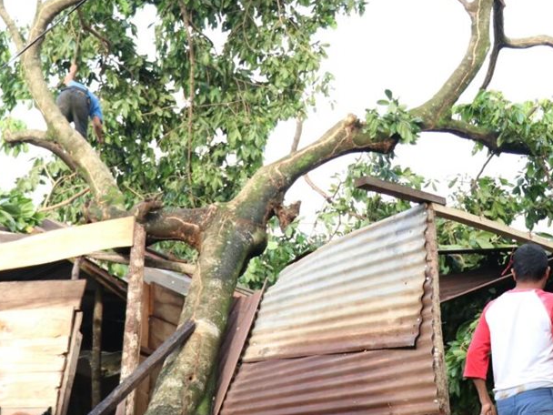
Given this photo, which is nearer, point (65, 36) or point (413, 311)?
point (413, 311)

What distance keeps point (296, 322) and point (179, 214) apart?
196 centimetres

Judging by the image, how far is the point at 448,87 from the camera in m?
10.8

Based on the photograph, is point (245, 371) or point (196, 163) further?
point (196, 163)

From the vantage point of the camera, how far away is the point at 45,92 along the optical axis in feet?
35.6

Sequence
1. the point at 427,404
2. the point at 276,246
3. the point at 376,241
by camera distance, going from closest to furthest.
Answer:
the point at 427,404 → the point at 376,241 → the point at 276,246

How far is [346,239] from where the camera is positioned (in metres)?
7.99

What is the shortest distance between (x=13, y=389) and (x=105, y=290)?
6.34 feet

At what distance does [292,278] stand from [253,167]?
5.40 m

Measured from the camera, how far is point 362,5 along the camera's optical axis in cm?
1375

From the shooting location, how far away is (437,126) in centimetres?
1074

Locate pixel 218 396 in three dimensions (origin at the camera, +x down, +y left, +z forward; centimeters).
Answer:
(168, 52, 805)

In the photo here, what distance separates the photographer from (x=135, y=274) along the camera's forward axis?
8242 millimetres

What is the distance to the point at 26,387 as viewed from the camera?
8.38 metres

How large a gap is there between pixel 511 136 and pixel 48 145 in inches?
220

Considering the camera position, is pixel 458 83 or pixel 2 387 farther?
pixel 458 83

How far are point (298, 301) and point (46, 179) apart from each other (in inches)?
308

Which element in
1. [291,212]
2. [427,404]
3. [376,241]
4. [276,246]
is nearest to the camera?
[427,404]

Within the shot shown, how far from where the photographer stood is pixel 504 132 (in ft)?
35.8

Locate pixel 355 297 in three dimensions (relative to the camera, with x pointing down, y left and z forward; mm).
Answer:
(726, -636, 7356)

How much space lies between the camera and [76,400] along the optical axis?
35.3 feet

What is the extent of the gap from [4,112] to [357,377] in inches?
350

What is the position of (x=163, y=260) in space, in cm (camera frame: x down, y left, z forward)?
(57, 122, 974)
